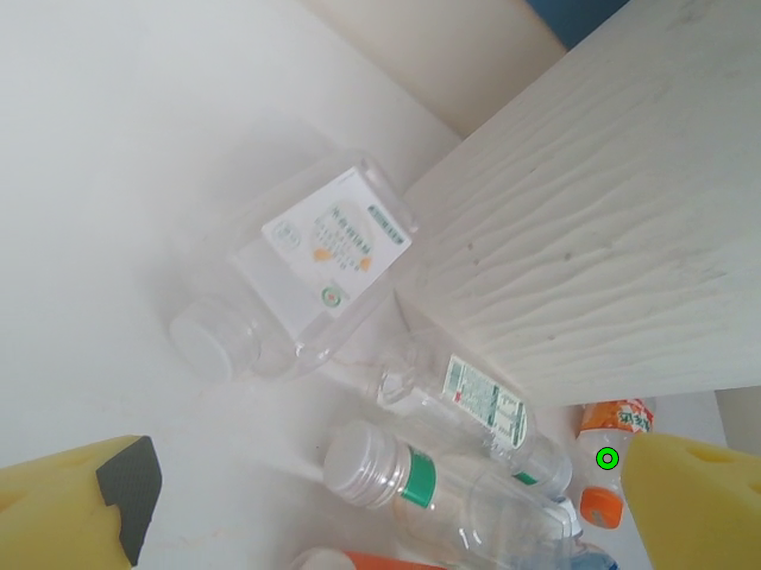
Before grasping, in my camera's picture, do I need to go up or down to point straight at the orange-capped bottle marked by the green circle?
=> Down.
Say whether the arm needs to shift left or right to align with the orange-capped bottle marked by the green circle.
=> Right.
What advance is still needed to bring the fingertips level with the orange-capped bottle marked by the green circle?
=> ~21.8 cm.
